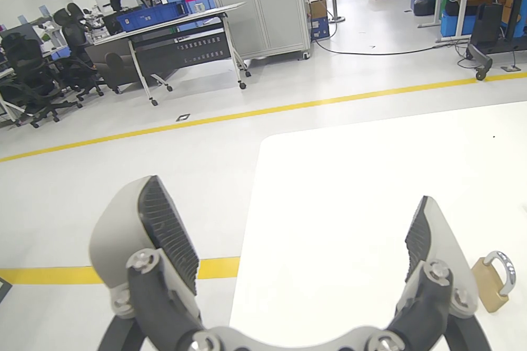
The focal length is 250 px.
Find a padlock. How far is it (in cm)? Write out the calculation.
Pixel: (491, 284)
Endpoints: (488, 254), (503, 305)
Size in the image = √((503 − 488)² + (305 − 254)²) = 53 px
True size ≈ 5.1 cm
Depth = focal length × true size ÷ size in the image = 250 × 5.1 ÷ 53 = 24.1 cm
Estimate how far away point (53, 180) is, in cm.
204.4
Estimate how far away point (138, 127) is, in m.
2.468
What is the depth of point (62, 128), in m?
2.883
